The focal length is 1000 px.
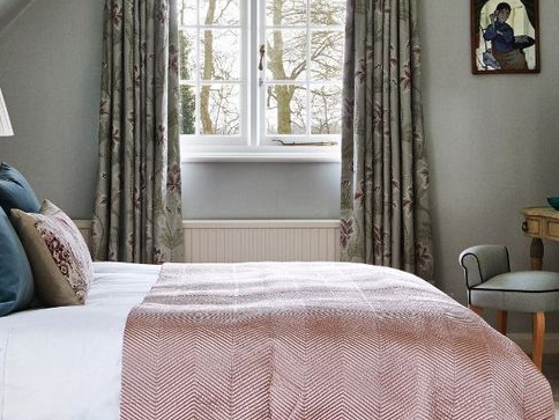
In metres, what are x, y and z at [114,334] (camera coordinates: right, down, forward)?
(-0.42, 0.32, 2.54)

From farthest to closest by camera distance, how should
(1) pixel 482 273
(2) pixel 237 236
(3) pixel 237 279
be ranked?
(2) pixel 237 236 > (1) pixel 482 273 > (3) pixel 237 279

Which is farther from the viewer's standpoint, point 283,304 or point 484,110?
point 484,110

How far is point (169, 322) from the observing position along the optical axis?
2.59m

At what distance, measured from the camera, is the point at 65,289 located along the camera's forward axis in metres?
2.90

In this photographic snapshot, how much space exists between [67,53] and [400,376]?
328cm

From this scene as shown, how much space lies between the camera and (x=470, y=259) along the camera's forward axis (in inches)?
172

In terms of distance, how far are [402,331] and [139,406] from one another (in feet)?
2.25

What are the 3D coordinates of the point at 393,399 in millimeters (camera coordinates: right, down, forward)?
(281, 466, 2466)

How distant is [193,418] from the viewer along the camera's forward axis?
2.46 metres

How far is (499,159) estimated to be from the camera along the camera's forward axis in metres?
5.23

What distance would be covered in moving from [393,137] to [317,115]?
482 mm

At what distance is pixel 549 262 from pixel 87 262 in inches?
113

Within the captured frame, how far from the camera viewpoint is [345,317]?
2.63m

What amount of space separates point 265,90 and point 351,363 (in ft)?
9.91

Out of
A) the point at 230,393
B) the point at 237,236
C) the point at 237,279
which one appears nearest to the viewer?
the point at 230,393

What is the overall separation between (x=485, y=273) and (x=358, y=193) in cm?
95

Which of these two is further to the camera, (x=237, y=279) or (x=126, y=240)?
(x=126, y=240)

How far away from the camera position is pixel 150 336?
8.29ft

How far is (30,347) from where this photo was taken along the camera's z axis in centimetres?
252

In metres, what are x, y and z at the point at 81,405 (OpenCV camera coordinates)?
(-0.49, 0.48, 2.47)

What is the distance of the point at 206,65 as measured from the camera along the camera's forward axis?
533 centimetres

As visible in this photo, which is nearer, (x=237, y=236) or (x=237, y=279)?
(x=237, y=279)
